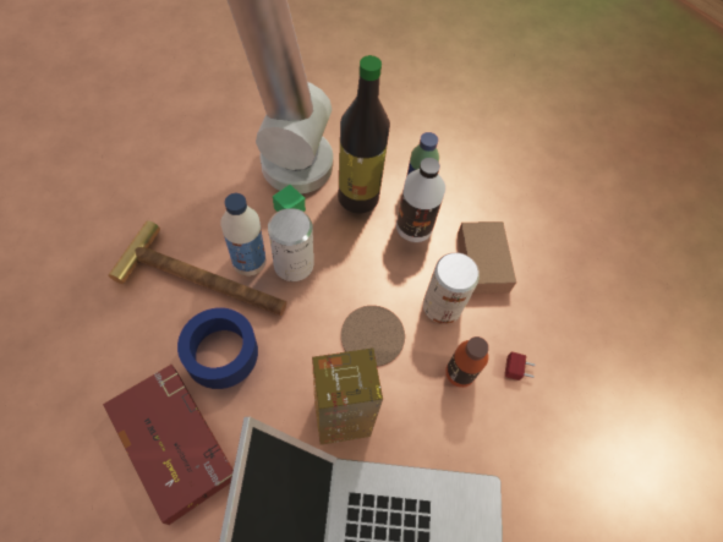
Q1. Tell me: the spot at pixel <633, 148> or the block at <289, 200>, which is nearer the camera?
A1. block at <289, 200>

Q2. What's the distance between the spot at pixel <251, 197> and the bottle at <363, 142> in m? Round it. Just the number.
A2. 0.27

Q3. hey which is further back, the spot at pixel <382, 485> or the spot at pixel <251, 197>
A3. spot at pixel <251, 197>

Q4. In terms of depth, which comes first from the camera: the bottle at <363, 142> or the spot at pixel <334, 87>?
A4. bottle at <363, 142>

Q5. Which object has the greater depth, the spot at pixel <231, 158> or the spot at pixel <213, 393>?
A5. spot at pixel <231, 158>

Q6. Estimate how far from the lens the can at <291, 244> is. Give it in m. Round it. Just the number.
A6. 0.81

